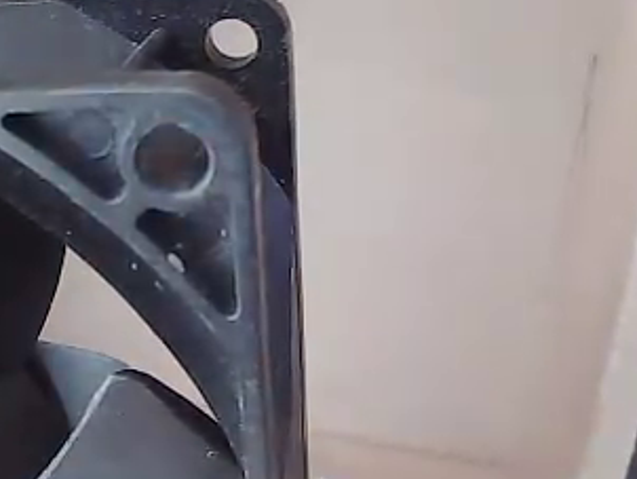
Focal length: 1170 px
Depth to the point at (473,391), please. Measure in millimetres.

The camera is 224 mm from the point at (473,391).

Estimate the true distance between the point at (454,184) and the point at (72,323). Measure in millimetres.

About 81 mm.

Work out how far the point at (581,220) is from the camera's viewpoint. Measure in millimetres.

Close to 203 mm.

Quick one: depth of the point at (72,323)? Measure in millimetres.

231 mm from the camera.

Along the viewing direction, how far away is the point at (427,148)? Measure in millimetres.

About 218 mm from the camera.

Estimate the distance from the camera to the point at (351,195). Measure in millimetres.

About 222 mm from the camera.

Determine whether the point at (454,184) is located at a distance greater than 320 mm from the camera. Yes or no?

no

